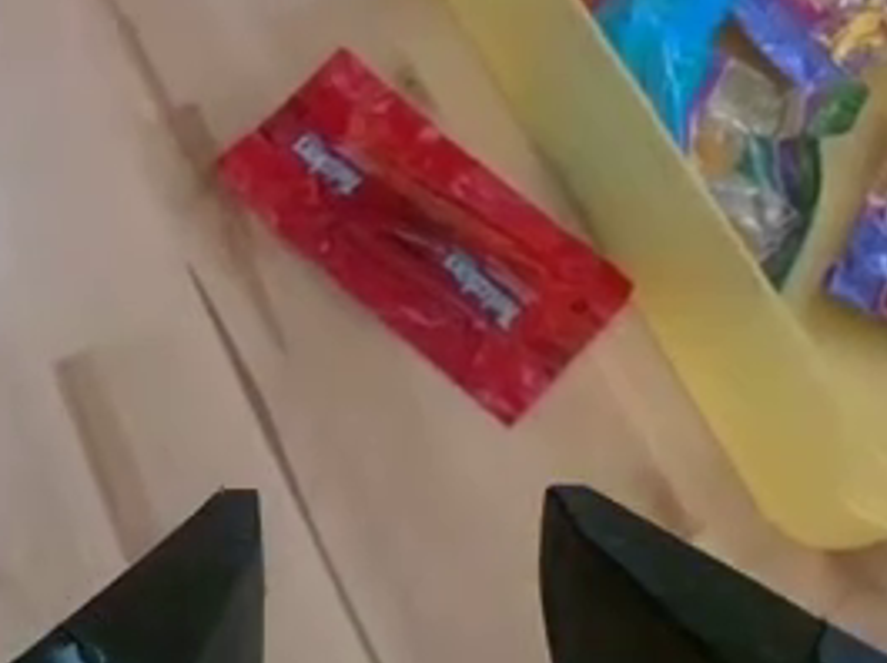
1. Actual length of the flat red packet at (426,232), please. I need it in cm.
Around 10.9 centimeters long.
